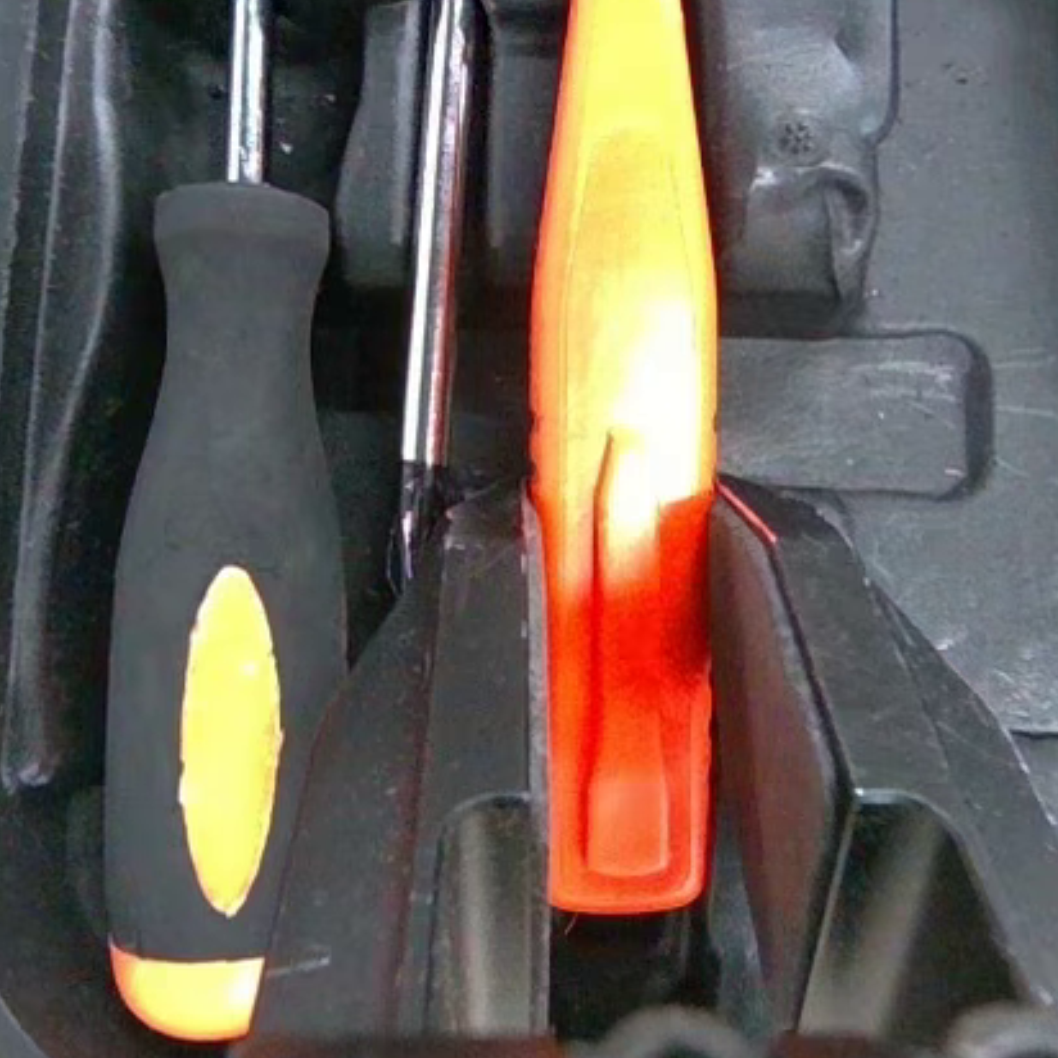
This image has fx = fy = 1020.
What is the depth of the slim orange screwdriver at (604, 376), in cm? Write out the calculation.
Real size ≈ 1.6 cm
Edges: (532, 376), (715, 376)
Apparent size = 715 - 532 = 183 px
Distance from the camera = focal length · real size / apparent size = 1020 · 1.6 / 183 = 8.9 cm
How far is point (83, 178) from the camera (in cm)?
10.6
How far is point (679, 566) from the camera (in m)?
0.089
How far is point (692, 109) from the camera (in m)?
0.096
